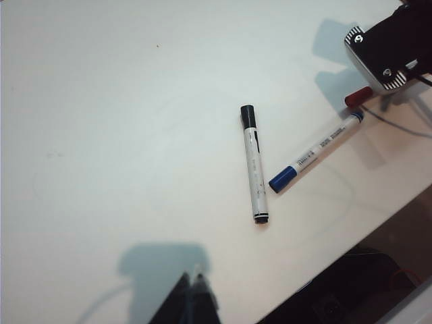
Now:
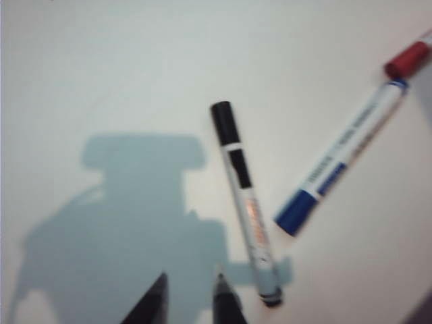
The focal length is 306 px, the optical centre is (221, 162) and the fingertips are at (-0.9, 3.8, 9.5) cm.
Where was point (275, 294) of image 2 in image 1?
[265, 214]
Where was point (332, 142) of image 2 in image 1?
[315, 144]
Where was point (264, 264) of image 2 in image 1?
[260, 195]
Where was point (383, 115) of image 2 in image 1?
[348, 133]
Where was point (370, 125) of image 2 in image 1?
[340, 138]
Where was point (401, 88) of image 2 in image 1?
[359, 118]
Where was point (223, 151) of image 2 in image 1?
[245, 132]
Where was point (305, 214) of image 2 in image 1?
[288, 181]
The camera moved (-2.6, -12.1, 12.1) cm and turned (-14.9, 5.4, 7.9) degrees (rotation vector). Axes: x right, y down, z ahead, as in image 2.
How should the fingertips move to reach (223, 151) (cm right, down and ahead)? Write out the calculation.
In image 1: (245, 132)
Lens distortion: small
Corrected for the turn = (245, 132) rotated by (14.9, -5.4, -7.9) degrees = (206, 47)
Shift in y = 47 - 151 = -104 px
Pixels from centre = 47 - 162 = -115 px
Depth = (focal length * move down - pixels from centre * move ahead) / shift = (306 * (-12.1) - (-115) * 12.1) / (-104) = (-3702.6 - (-1391.5)) / (-104) = -2311.1 / (-104) = 22.2 cm
Right of the camera = (x - centre x) * depth / focal length = (223 - 221) * 22.2 / 306 = 0.1 cm
Down from the camera = (y - centre y) * depth / focal length = (151 - 162) * 22.2 / 306 = -0.8 cm
From the fingertips = (right, down, depth) - fingertips = (0.1, -0.8, 22.2) - (-0.9, 3.8, 9.5) = (1.0, -4.6, 12.7) cm
Between the fingers? no
